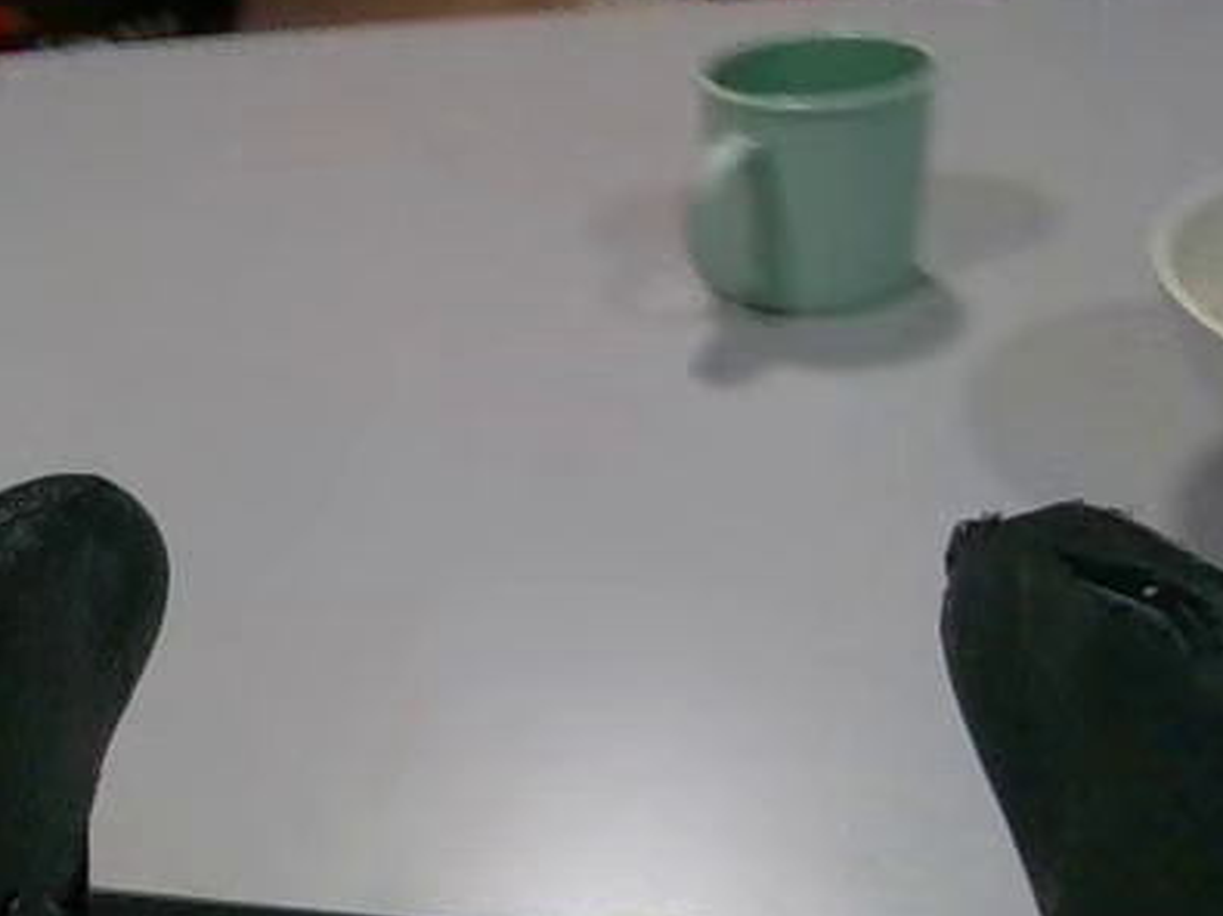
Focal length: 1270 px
Looking through the camera, the mug is about 37.8 cm away.
To grasp the mug, the gripper must open about 6.8 cm.
